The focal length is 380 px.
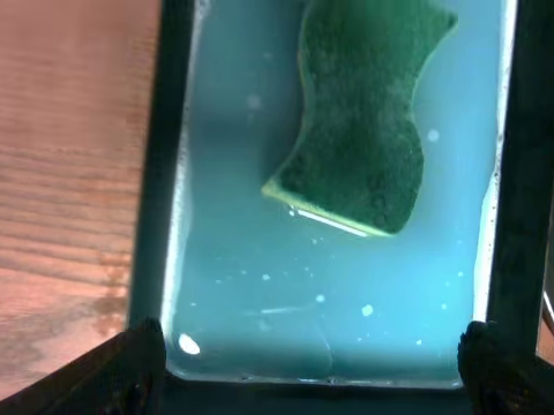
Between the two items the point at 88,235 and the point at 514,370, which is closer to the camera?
the point at 514,370

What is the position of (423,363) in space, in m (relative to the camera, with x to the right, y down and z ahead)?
(0.081, 0.086, 0.199)

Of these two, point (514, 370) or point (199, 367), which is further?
point (199, 367)

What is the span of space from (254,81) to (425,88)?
0.301 ft

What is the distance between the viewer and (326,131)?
0.173 meters

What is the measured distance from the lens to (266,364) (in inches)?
7.74

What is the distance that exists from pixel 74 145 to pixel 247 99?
3.45 inches

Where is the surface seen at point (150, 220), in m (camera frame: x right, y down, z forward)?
(-0.055, 0.006, 0.171)

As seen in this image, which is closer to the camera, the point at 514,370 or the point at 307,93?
the point at 514,370

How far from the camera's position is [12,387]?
0.636 ft

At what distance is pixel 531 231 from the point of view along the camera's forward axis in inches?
6.88

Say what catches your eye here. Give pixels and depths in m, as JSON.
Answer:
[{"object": "dark green sponge", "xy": [362, 115], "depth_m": 0.173}]

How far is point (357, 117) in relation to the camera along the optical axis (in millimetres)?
173

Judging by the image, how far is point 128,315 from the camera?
0.569ft

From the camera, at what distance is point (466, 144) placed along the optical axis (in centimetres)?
19.7

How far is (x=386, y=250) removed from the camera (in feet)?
0.649

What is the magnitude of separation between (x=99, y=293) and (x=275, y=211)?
0.316ft

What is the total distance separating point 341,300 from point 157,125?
0.124 meters
